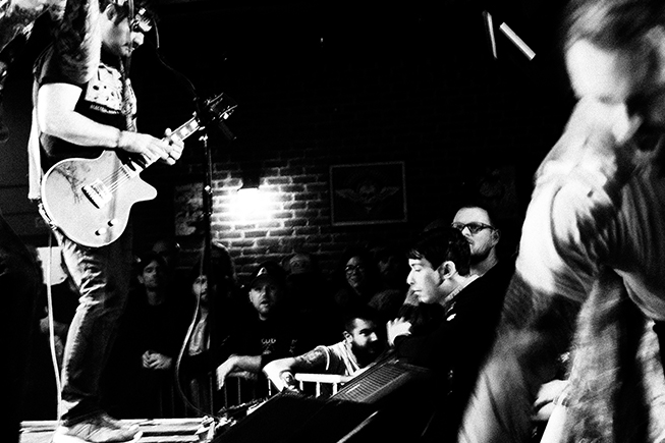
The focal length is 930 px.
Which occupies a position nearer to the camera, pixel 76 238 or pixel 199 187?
pixel 76 238

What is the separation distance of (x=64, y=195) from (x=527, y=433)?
2.88 metres

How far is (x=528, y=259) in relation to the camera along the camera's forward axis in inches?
47.6

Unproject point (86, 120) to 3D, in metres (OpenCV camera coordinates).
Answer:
(-0.98, -0.40, 3.65)

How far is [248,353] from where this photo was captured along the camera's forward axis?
241 inches

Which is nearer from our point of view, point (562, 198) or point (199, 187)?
point (562, 198)

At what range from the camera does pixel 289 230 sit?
350 inches

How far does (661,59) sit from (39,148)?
112 inches

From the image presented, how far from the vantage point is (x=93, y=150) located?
3.81 metres

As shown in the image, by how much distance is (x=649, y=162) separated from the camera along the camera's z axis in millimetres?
1476

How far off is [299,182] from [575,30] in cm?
733

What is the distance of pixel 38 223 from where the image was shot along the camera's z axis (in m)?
7.97

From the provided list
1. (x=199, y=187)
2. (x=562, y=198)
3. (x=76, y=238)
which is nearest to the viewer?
(x=562, y=198)

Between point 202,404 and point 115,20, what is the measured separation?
105 inches

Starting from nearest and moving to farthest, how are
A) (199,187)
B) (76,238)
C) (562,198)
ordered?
1. (562,198)
2. (76,238)
3. (199,187)

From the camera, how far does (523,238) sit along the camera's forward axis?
1243mm

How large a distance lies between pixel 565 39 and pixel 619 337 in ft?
2.73

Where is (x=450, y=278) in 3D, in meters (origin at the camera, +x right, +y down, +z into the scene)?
(0.58, 0.28, 4.55)

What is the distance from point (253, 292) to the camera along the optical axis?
21.2 feet

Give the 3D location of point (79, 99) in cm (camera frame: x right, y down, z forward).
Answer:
(-103, -50, 374)

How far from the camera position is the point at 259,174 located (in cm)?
903

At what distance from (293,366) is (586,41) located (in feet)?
11.1
